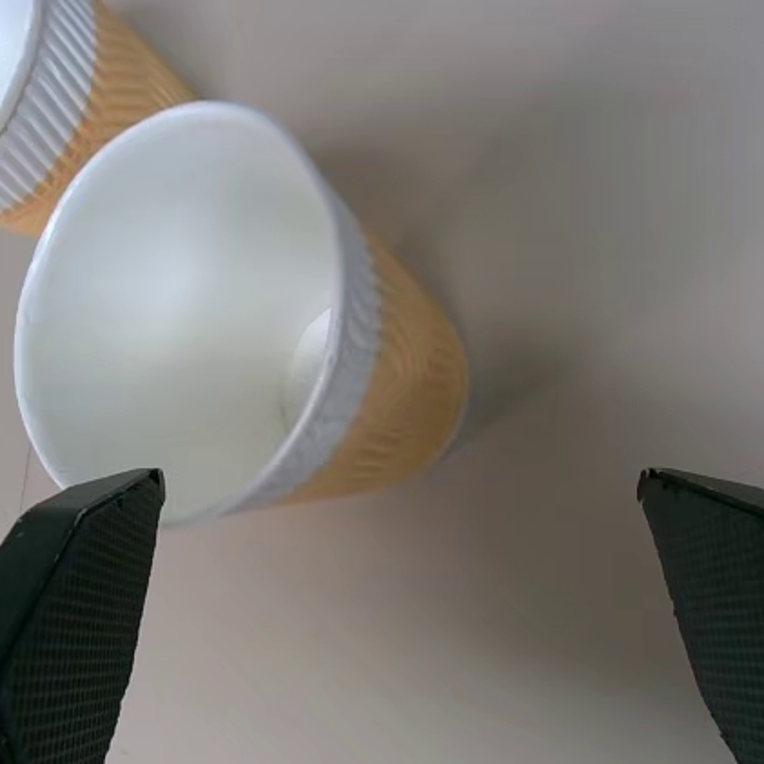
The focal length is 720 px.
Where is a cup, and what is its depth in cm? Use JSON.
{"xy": [220, 334], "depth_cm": 17.3}
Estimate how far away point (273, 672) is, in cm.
20.6
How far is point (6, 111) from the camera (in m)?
0.157
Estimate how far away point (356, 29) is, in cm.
21.1
